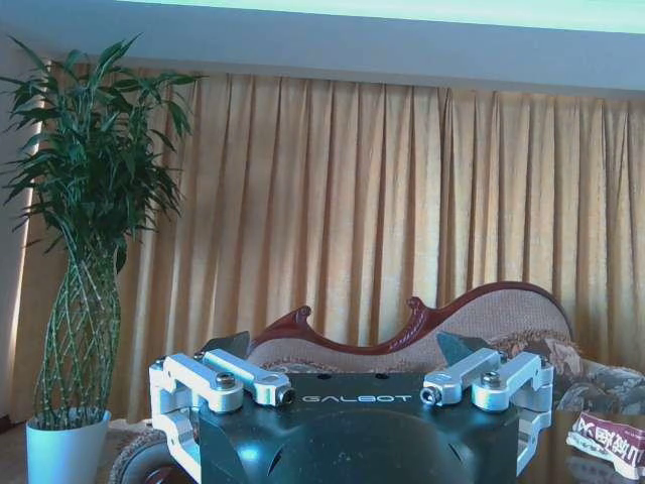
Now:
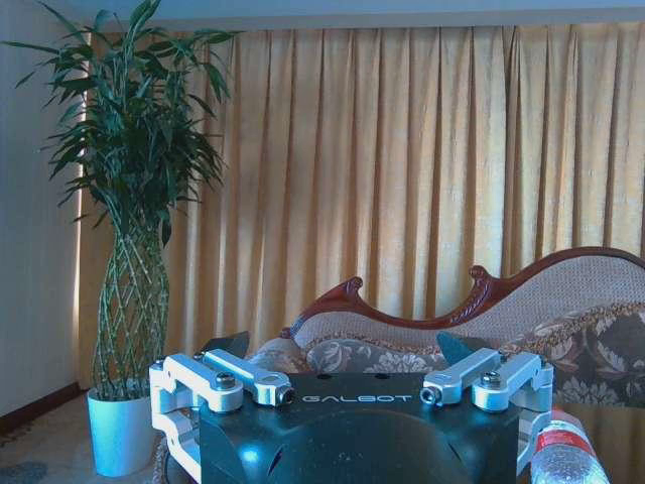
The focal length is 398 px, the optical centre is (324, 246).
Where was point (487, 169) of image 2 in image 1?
[425, 210]
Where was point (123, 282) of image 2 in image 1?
[73, 308]
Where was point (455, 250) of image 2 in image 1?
[396, 283]
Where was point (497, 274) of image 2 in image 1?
[432, 305]
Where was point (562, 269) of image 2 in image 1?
[486, 301]
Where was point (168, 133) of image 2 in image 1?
[131, 165]
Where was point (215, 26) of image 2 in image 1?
[178, 67]
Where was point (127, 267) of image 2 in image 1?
[79, 293]
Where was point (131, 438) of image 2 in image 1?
[72, 469]
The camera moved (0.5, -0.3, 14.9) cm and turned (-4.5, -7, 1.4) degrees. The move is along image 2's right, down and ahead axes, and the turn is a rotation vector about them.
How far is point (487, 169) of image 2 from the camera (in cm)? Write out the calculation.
Same point in image 1: (425, 210)
Lens distortion: small
Corrected for the turn = (425, 210) rotated by (4.5, 7, -1.4) degrees = (479, 173)
Disparity in x = 479 - 487 = -8 px, too small to triangulate
Depth by eye: about 229.0 cm
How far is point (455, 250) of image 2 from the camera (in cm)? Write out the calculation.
Same point in image 1: (396, 283)
Lens distortion: small
Corrected for the turn = (396, 283) rotated by (4.5, 7, -1.4) degrees = (448, 250)
Disparity in x = 448 - 455 = -7 px, too small to triangulate
Depth by eye: about 232.0 cm
